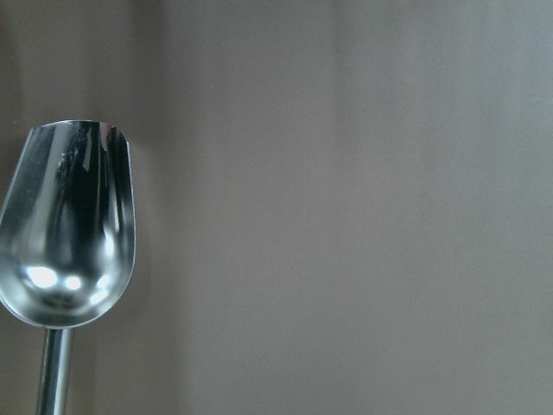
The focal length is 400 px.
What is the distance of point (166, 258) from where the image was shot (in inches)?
12.58

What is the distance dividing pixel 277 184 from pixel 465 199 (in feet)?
0.505

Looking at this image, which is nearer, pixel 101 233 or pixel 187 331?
pixel 101 233

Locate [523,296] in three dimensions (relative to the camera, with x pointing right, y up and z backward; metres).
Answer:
(0.209, -0.077, -0.339)

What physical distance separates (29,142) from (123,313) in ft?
0.481

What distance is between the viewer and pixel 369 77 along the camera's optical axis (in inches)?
12.23

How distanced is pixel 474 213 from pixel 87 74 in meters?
0.323

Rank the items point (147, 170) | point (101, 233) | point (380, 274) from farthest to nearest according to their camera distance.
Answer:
point (380, 274), point (147, 170), point (101, 233)

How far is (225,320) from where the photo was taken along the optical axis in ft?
1.072

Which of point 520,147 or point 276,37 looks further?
point 520,147

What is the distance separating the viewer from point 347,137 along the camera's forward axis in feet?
1.034

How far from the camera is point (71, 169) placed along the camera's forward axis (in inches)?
11.34

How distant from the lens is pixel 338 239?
324 millimetres

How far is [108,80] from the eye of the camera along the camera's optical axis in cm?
30.0

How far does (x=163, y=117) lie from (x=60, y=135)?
73 mm

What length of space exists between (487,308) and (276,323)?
180 millimetres

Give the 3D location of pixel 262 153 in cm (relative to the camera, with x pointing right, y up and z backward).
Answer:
(-1.2, 4.1, -31.3)

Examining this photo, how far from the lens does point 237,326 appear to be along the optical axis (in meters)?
0.328

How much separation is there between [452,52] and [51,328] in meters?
0.356

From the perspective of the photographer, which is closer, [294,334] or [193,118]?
[193,118]

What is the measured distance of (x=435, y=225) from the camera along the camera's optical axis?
0.327 metres

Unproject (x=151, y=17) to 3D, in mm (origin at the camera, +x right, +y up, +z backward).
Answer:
(-94, 140, -297)

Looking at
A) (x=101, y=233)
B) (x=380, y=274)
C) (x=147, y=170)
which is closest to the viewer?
(x=101, y=233)
